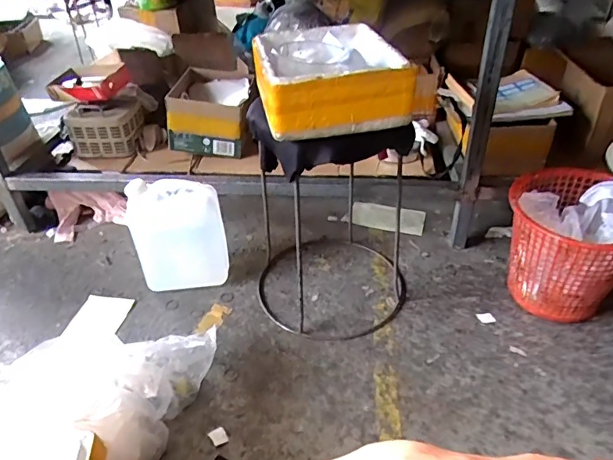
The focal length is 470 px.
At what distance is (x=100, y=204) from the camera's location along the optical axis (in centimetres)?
132.6

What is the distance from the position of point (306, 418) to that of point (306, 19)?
1.01 meters

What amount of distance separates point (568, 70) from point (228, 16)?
67.38 inches

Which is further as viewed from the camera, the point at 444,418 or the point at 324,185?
the point at 324,185

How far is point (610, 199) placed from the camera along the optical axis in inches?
36.40

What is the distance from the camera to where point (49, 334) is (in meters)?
1.03

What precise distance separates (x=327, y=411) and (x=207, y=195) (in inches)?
19.96

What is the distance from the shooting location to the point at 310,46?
75.1 cm

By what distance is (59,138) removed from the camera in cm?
138.5

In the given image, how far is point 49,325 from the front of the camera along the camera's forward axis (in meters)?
1.05

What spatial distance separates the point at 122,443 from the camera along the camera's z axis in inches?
26.31

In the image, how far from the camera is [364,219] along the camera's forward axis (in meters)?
1.34

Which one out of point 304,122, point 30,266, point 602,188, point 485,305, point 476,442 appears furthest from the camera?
point 30,266

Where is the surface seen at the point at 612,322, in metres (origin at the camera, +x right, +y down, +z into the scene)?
(0.655, 0.198, 1.013)

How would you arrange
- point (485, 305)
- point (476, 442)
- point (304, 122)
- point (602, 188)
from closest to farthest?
1. point (304, 122)
2. point (476, 442)
3. point (602, 188)
4. point (485, 305)

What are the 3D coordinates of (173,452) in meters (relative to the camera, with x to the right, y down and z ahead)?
(-0.231, 0.387, 0.824)

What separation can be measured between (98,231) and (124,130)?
0.954ft

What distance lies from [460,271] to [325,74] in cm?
69.7

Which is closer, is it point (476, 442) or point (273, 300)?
point (476, 442)

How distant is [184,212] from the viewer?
1.05 meters

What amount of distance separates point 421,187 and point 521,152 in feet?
0.91

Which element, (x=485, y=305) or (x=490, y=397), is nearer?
(x=490, y=397)

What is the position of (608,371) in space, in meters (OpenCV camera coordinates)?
(0.588, 0.275, 0.921)
